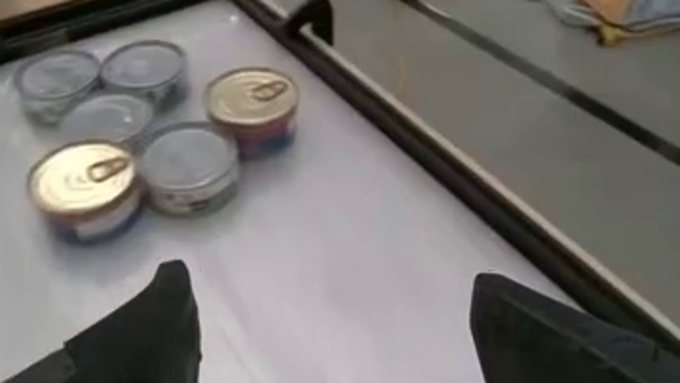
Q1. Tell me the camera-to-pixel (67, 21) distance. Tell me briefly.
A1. About 71.7 centimetres.

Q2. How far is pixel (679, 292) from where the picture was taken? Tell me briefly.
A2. The camera is 154.4 centimetres from pixel (679, 292).

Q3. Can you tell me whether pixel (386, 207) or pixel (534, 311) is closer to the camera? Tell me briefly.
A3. The closer one is pixel (534, 311).

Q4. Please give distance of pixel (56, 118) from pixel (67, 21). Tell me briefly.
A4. approx 19.9 centimetres

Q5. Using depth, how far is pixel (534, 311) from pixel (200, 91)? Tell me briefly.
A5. approx 57.7 centimetres

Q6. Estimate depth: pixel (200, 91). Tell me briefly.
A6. 62.6 centimetres, roughly.

